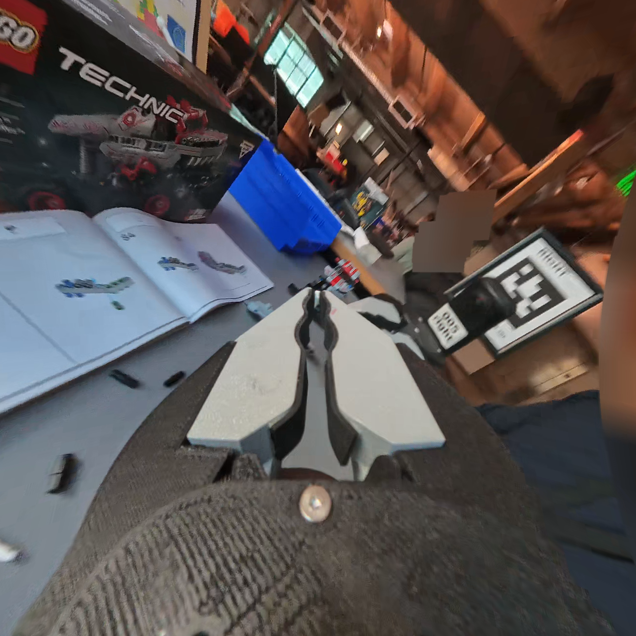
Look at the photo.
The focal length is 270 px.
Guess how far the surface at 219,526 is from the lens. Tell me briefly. Looks like 4.7 cm.
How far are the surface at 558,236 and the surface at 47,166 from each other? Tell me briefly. Estimated: 644.0 cm.
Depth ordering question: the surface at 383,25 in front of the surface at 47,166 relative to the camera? No.
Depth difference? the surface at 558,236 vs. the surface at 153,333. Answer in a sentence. The surface at 558,236 is farther by 448.2 cm.
